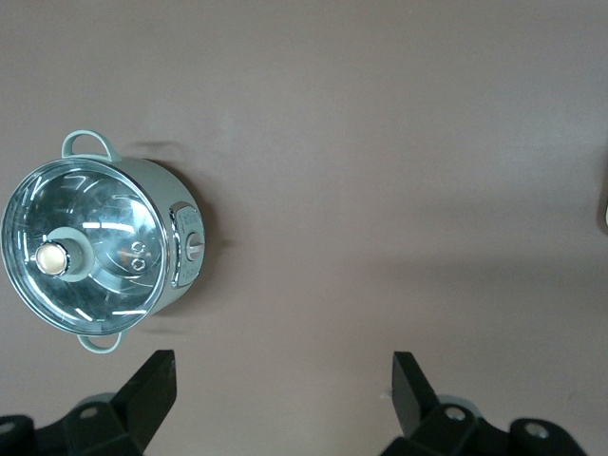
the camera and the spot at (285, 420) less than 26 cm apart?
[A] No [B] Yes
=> A
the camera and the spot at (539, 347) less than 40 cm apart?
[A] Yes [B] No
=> B
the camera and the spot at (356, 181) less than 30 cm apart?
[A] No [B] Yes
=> A
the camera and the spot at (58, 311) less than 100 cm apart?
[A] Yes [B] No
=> A
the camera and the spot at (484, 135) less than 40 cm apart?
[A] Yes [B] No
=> B
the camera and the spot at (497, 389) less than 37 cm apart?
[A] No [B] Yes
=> A
